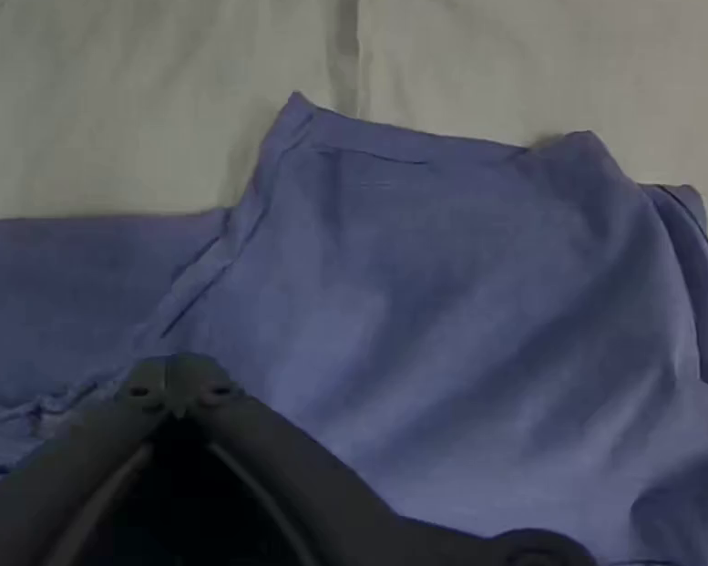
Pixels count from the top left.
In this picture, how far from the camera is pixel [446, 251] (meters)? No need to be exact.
0.20 meters

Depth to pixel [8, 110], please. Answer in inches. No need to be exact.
8 inches

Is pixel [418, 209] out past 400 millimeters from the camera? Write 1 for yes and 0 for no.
0

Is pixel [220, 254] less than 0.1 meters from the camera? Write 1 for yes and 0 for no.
0

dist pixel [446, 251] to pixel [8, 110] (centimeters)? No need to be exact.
21 centimeters

